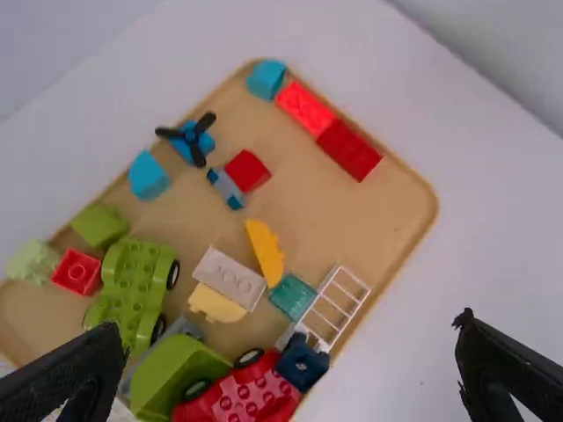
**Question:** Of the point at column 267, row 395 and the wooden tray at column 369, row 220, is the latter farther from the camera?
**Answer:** Yes.

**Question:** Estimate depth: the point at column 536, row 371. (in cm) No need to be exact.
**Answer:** About 7 cm.

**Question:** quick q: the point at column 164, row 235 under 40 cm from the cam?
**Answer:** Yes.

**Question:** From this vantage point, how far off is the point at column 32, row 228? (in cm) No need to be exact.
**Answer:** 32 cm or so.

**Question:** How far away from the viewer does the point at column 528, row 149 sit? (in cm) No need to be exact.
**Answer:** Around 41 cm.

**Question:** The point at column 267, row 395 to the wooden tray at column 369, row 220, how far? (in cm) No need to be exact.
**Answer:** roughly 19 cm

